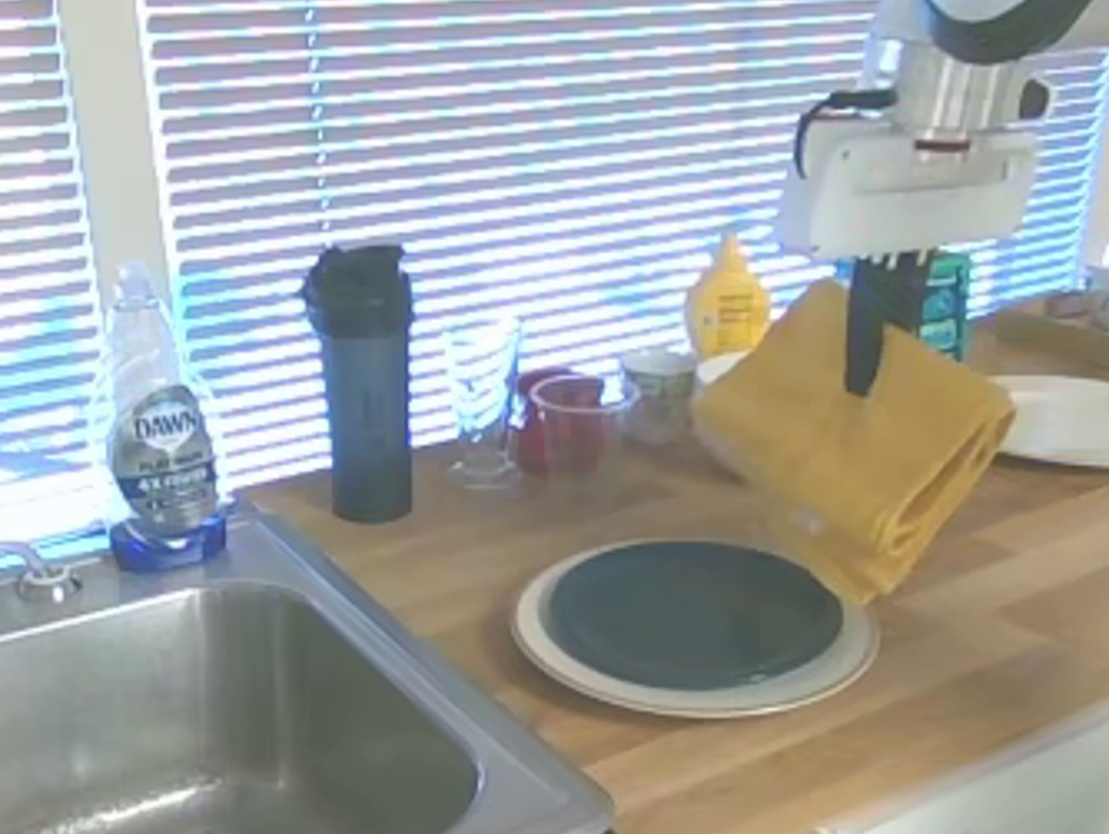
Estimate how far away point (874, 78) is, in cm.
79.5
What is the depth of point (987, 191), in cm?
84.9
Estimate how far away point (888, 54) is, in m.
0.782
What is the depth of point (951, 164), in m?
0.826
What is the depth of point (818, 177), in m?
0.779
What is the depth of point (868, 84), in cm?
80.2
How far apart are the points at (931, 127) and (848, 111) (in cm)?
5.1
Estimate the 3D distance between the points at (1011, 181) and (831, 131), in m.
0.159
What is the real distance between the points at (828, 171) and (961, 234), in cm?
13.6
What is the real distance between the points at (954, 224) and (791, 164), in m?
0.130
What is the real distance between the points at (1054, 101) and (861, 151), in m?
0.149
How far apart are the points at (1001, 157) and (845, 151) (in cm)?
14.3
